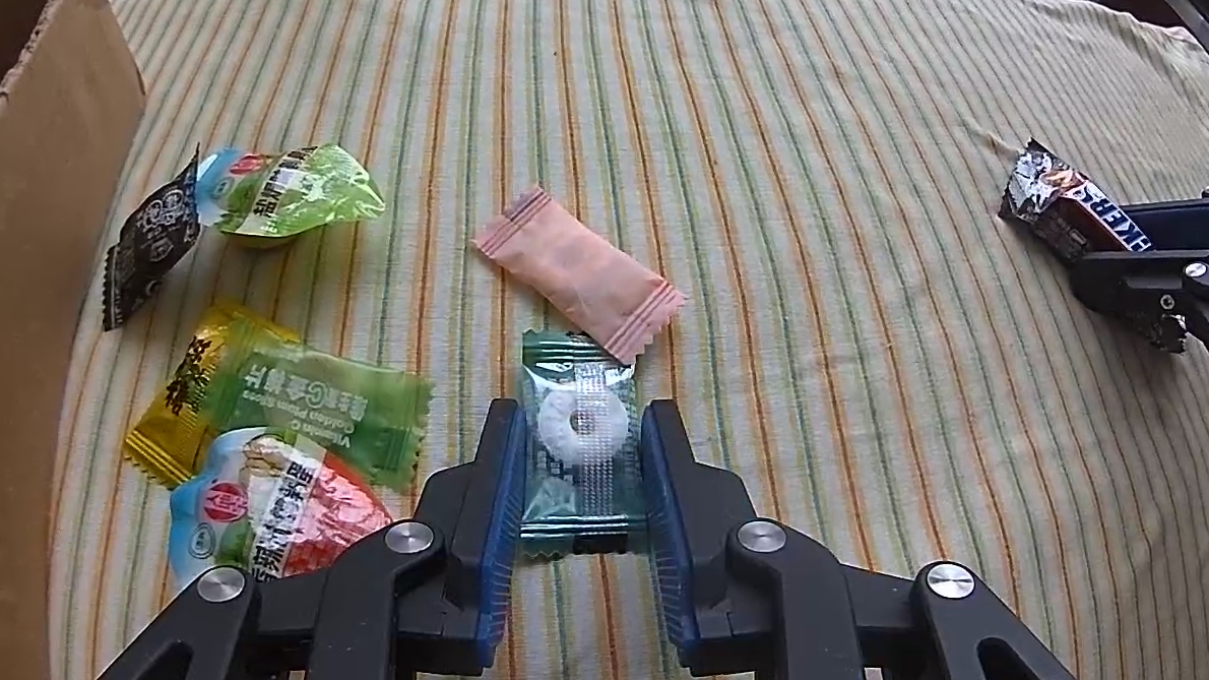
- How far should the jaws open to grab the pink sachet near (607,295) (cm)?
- 2.0 cm.
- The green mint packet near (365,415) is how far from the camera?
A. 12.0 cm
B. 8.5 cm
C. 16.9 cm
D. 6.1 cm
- A
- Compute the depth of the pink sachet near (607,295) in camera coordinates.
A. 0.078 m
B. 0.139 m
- B
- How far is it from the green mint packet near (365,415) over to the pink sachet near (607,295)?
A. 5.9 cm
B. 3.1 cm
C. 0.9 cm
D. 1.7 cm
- A
